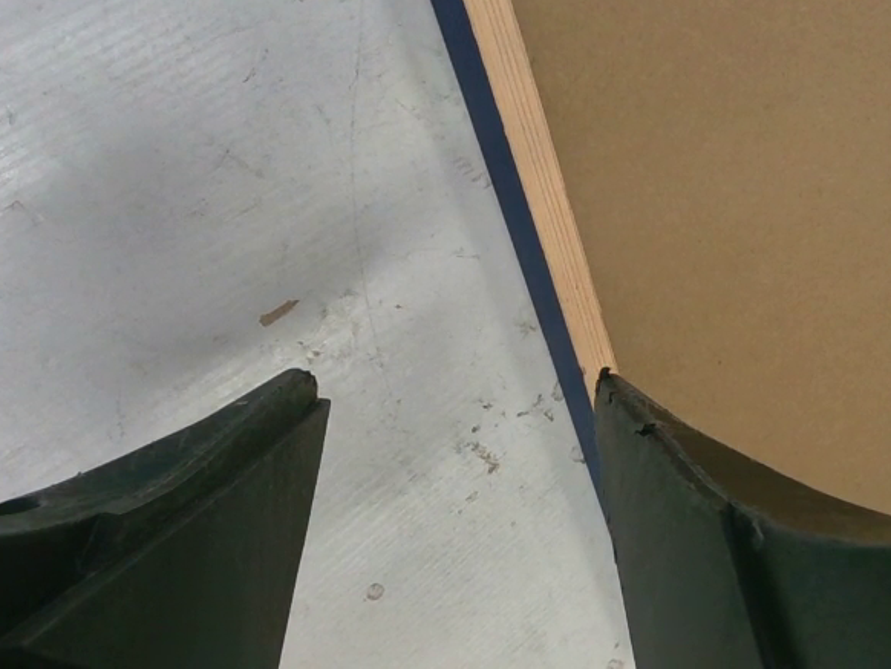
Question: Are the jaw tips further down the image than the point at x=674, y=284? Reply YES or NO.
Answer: YES

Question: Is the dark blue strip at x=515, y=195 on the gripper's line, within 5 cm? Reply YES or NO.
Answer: YES

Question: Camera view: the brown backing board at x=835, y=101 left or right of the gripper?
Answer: Right

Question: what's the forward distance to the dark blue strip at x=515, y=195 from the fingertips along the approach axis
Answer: 8.5 cm

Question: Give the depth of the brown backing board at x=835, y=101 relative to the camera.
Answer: 23.4 cm

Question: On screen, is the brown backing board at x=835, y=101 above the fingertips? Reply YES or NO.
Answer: YES

